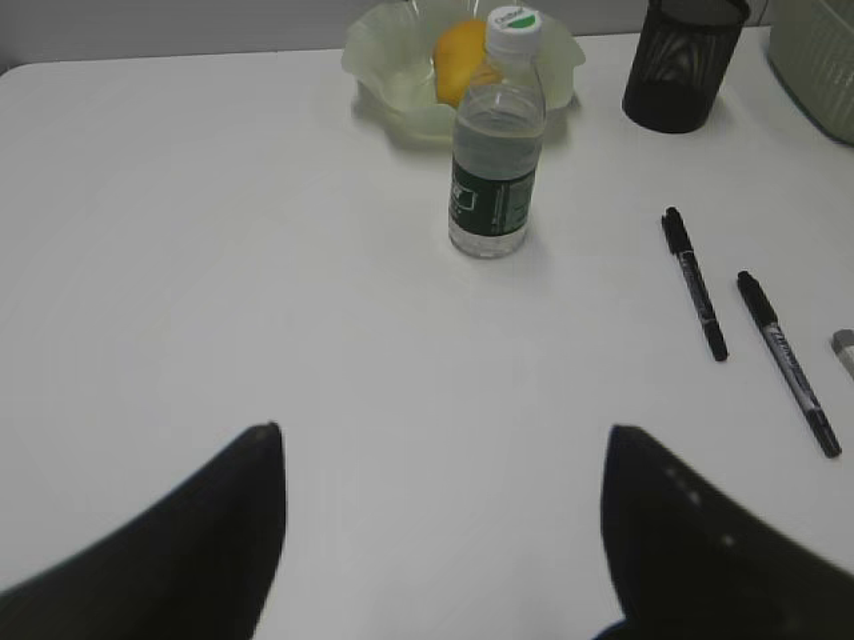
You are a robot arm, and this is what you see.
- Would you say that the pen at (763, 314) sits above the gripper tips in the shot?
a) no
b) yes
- b) yes
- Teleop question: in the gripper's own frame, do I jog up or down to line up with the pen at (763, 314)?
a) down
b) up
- a) down
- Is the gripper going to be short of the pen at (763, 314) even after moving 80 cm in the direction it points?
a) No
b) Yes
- a) No
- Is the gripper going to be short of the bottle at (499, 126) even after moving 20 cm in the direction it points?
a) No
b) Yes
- b) Yes
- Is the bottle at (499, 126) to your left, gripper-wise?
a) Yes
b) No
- b) No
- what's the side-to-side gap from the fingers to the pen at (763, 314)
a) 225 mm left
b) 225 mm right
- b) 225 mm right
